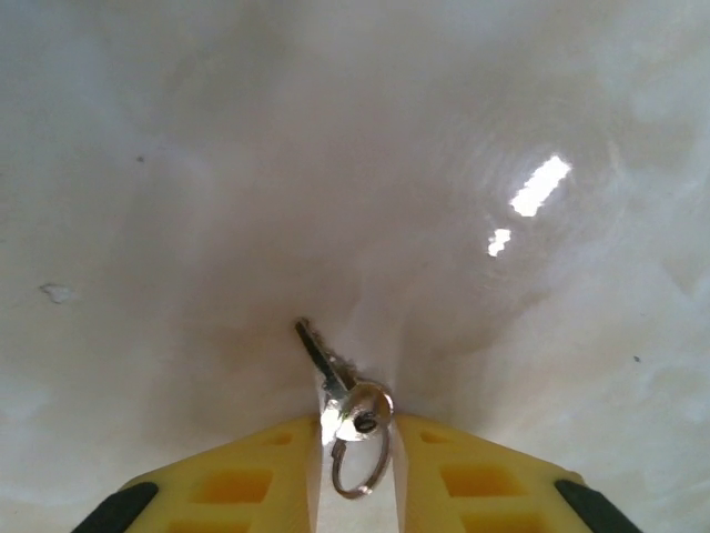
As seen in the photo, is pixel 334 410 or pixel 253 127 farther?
pixel 334 410

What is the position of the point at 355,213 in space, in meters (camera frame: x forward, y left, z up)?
(0.075, 0.000, 0.010)

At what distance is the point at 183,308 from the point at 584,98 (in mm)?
77

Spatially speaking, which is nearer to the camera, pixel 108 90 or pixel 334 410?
pixel 108 90

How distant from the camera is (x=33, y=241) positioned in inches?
2.94

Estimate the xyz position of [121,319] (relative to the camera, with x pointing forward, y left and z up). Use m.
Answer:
(0.081, 0.044, -0.009)

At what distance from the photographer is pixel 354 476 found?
0.097 m

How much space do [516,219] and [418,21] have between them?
0.117ft

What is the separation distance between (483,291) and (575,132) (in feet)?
0.101

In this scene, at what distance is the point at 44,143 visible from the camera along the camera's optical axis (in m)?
0.069

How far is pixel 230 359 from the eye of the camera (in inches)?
3.33

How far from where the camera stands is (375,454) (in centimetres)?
9.5

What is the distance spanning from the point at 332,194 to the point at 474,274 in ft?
0.097

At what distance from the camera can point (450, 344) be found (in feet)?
0.279

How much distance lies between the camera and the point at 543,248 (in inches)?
3.08

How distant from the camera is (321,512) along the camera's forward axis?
101 millimetres

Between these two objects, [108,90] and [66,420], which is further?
[66,420]
